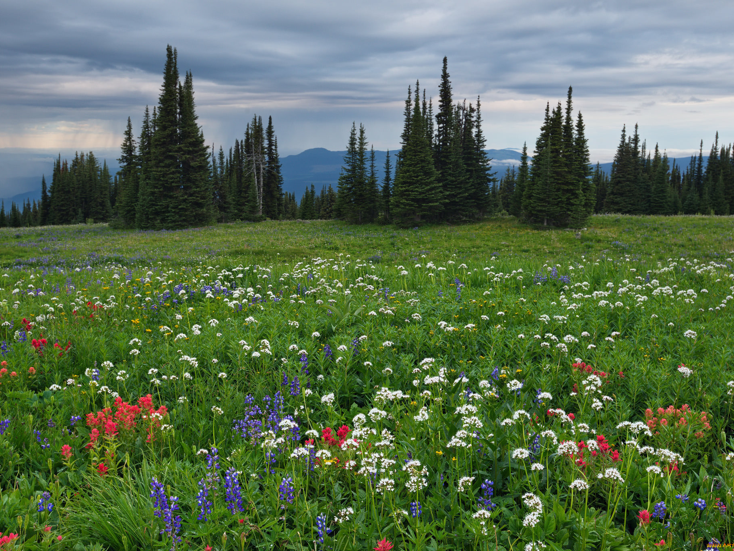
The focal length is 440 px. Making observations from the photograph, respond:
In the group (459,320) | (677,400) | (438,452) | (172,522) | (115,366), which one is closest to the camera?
(172,522)

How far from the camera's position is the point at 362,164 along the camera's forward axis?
48.9 metres

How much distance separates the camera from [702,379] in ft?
18.0

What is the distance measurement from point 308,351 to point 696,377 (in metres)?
5.00

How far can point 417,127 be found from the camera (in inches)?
1693

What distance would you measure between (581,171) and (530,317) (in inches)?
1729

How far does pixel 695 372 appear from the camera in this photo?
214 inches

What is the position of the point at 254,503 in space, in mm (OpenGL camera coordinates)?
(-855, -1723, -3294)

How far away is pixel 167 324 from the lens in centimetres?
835

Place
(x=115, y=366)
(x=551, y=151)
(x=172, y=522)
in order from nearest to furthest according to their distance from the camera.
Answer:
(x=172, y=522)
(x=115, y=366)
(x=551, y=151)

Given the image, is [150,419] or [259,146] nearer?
[150,419]

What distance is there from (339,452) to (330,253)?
19670mm

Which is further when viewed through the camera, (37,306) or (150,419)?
(37,306)

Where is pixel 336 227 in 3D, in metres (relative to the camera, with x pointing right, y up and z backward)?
(-3.20, 4.97, -45.18)

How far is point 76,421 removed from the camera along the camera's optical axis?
4783 mm

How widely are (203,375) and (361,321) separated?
2926mm

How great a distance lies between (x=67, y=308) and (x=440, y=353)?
7.73 m

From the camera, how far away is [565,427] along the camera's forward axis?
418cm

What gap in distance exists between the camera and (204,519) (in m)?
3.25

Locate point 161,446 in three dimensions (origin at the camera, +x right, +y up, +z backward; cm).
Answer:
(-209, -174, -440)

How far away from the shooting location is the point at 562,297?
8697mm

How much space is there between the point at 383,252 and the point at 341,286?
14.3 m

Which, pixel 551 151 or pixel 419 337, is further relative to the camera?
pixel 551 151
